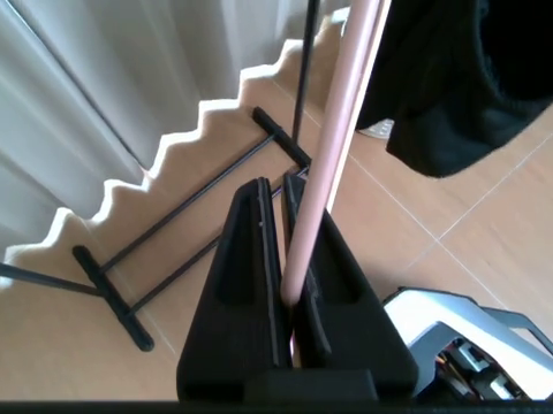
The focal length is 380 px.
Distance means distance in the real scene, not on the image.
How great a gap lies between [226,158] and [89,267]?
568 mm

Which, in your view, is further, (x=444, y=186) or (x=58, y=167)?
(x=444, y=186)

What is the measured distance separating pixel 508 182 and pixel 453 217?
0.229m

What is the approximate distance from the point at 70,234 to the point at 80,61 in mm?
660

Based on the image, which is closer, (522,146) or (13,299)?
(13,299)

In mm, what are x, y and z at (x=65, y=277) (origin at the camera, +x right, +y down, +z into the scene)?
(-672, 225, 1132)

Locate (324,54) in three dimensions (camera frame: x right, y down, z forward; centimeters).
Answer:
(17.5, -57.4, 142.3)

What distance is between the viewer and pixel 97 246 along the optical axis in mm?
1171

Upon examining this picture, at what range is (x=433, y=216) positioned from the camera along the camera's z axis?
4.039 ft

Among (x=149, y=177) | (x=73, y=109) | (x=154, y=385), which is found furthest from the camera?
(x=149, y=177)

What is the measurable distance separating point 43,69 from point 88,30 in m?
0.126

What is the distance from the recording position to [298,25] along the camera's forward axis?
51.90 inches

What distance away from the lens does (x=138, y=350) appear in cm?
108.1

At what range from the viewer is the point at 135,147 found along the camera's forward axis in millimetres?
1062

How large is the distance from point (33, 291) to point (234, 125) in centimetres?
86.0

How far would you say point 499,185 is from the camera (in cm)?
126.7

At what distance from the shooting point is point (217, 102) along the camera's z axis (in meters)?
1.316

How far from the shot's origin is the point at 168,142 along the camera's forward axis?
4.164 feet

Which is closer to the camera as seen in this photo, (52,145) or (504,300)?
(52,145)

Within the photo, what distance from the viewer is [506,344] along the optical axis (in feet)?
2.816

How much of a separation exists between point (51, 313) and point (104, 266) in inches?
8.71

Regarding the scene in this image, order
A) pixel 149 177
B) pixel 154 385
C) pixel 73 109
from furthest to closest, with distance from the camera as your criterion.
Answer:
pixel 149 177, pixel 154 385, pixel 73 109

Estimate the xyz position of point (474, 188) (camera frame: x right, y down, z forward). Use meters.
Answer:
(0.635, -0.062, 1.265)
